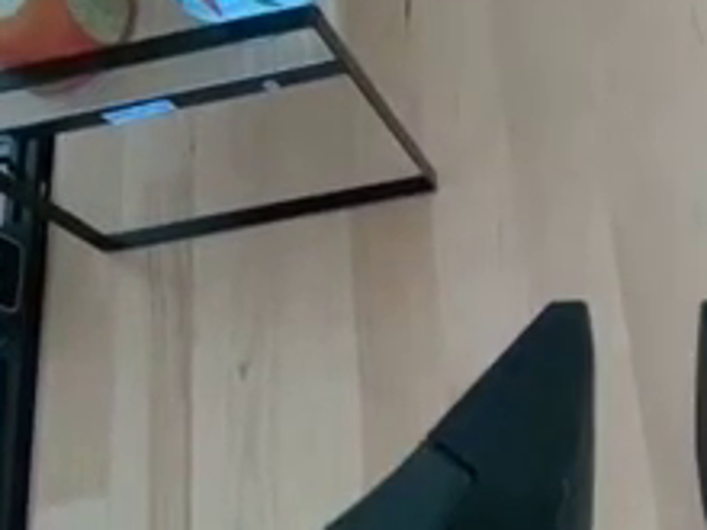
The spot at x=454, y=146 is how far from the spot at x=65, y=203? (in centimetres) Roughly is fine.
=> 24 centimetres
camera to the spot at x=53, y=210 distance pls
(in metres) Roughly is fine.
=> 0.62 metres
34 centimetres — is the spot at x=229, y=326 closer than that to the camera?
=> No
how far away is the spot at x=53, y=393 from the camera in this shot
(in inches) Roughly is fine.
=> 25 inches
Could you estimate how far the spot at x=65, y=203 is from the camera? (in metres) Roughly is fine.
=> 0.66 metres
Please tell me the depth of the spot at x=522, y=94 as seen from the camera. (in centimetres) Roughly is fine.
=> 58 centimetres
